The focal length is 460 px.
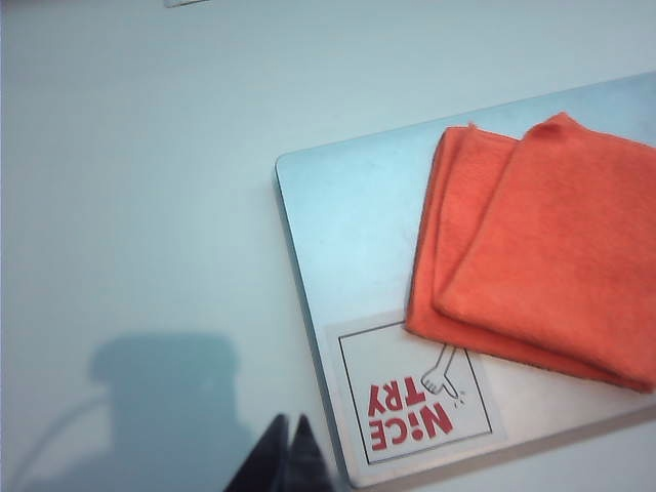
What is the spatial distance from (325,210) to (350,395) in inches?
4.86

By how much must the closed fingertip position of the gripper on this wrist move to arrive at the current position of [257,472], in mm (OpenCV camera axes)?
(-4, 0, -16)

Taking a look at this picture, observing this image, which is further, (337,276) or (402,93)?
(402,93)

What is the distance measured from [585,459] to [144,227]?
1.100 ft

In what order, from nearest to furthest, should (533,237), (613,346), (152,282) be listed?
(613,346), (533,237), (152,282)

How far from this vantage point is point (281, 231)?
342 mm

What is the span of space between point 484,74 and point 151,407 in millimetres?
355

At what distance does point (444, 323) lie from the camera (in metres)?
0.28

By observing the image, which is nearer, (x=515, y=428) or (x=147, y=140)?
(x=515, y=428)

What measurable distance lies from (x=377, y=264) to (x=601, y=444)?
0.587 feet

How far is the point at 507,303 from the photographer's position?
0.28m

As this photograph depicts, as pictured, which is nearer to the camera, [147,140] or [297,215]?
[297,215]

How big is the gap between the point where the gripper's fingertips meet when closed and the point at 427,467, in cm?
20.8

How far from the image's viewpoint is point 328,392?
0.28 metres

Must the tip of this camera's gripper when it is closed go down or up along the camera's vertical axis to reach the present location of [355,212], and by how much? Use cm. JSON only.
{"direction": "up", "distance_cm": 6.2}

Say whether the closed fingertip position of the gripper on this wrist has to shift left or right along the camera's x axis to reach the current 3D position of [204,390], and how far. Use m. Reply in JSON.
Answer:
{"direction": "left", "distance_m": 0.077}

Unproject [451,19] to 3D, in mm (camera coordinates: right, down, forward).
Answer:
(99, -196, 404)

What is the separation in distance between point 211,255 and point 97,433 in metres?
0.13

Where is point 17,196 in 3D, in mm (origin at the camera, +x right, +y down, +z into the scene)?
(-240, -38, 352)

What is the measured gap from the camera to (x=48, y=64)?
15.41 inches

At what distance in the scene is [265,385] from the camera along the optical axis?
30.6 centimetres

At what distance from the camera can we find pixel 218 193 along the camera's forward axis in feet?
1.16

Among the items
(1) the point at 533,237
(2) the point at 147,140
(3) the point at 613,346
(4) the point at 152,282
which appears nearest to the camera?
(3) the point at 613,346

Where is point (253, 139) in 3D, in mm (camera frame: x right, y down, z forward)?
(-66, -85, 367)

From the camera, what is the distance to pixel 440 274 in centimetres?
29.1

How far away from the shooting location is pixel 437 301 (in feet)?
0.92

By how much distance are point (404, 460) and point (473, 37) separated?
33.7 centimetres
